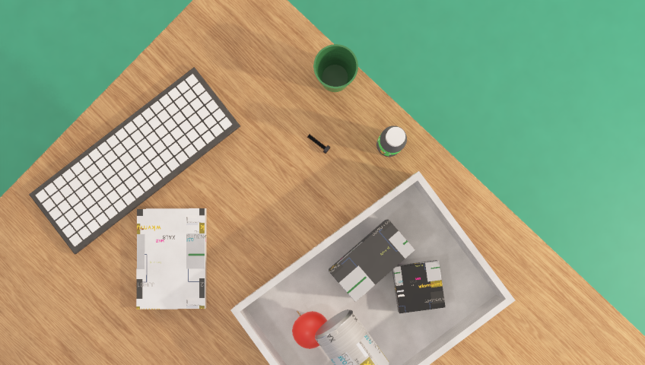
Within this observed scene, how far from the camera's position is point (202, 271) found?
1273mm

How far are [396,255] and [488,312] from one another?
0.571 ft

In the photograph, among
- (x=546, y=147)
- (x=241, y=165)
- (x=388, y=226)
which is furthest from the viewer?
(x=546, y=147)

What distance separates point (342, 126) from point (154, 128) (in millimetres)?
323

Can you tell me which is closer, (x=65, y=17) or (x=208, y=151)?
(x=208, y=151)

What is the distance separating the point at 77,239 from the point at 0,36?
0.948m

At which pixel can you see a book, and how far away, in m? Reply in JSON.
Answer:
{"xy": [172, 258], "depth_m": 1.274}

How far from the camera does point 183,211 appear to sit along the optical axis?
127.8 centimetres

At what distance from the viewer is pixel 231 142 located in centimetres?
130.0

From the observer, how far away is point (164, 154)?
50.45 inches

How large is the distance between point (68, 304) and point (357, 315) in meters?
0.496

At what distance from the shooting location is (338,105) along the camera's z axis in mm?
1303

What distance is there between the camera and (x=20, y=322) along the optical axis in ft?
4.210

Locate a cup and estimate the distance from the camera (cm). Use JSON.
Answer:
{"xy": [335, 67], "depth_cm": 130.2}

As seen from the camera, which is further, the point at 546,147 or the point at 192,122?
the point at 546,147

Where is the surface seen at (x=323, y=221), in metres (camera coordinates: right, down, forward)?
(0.002, 0.068, 1.292)

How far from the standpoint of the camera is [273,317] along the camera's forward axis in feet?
4.200

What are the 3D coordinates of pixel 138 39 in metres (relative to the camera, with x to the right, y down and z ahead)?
(-0.485, -0.375, 1.967)

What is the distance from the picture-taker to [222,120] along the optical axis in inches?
50.57
